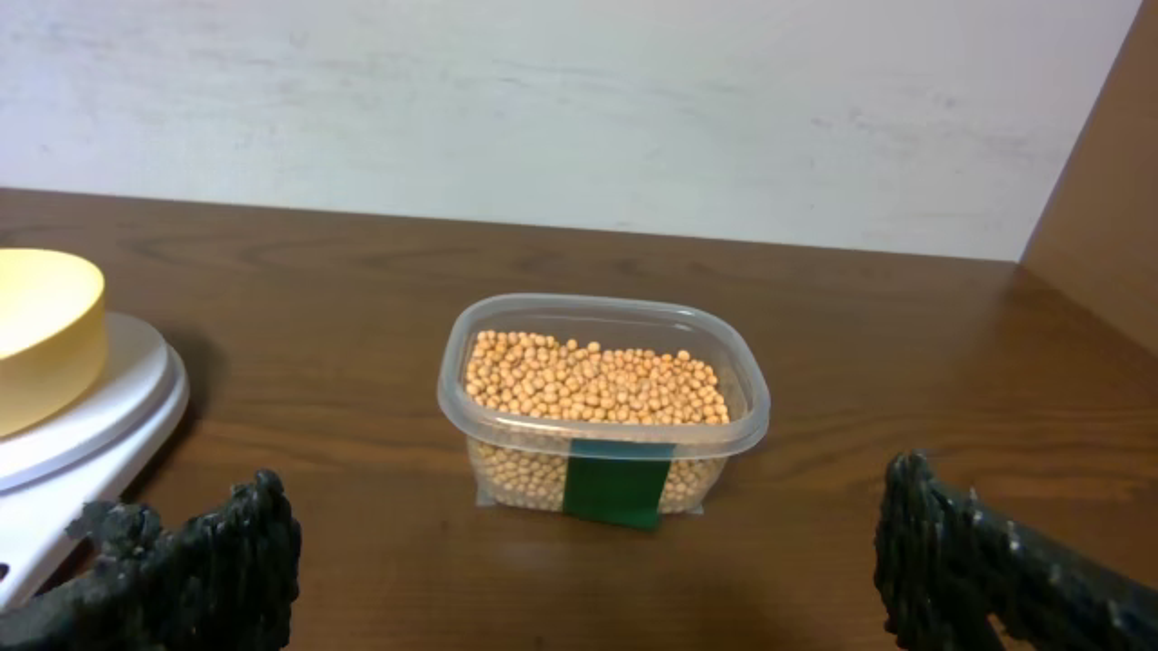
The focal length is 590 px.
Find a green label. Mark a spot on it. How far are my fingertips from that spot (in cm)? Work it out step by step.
Where the fingertips would meet: pixel (572, 537), depth ≈ 9.5 cm
Green label: pixel (612, 489), depth ≈ 27.9 cm
Ahead = object depth − fingertip depth = 27.9 − 9.5 = 18.4 cm
Right of the fingertips ≈ 1.9 cm
Down from the fingertips ≈ 4.5 cm
Straight-line distance = √(ahead² + right² + down²) = √(18.4² + 1.9² + 4.5²) = 19.0 cm
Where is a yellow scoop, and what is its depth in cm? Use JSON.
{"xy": [55, 344], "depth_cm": 25.7}
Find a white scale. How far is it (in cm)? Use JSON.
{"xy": [75, 460], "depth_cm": 26.6}
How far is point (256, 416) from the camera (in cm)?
34.3
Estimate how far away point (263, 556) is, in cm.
8.9
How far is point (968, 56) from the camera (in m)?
0.558
